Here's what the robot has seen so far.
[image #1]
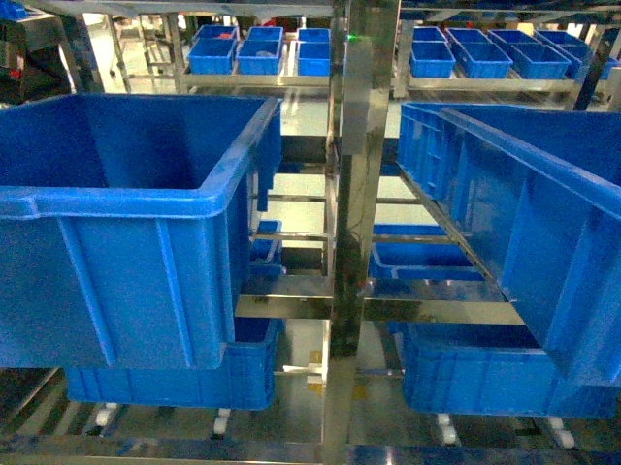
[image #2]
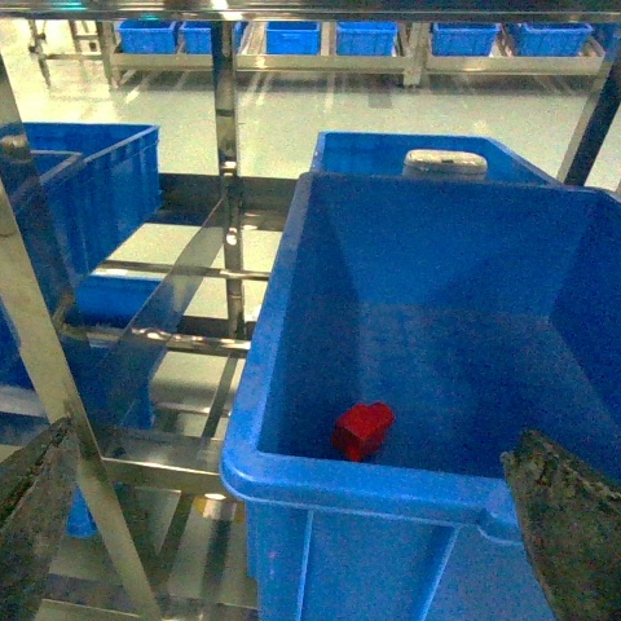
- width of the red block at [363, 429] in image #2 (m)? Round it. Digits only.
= 0.06
